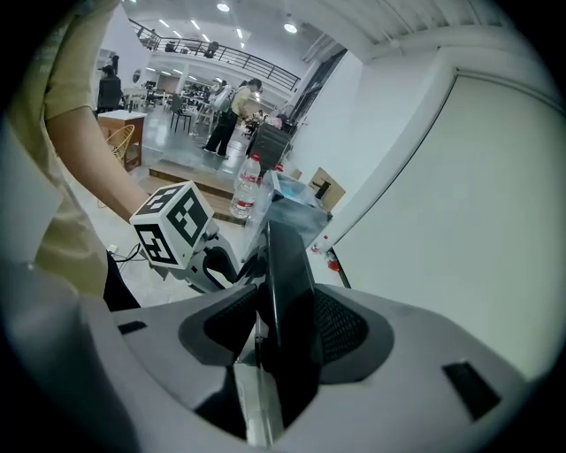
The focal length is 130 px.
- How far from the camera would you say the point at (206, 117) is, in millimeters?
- Approximately 3209mm.
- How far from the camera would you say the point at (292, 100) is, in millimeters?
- Approximately 4502mm.
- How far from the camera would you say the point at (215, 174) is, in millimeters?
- Approximately 1820mm.
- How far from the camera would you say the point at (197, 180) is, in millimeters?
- Approximately 1536mm.
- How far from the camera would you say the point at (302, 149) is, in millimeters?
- Approximately 2137mm.
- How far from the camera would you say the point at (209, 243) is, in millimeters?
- Approximately 206mm.
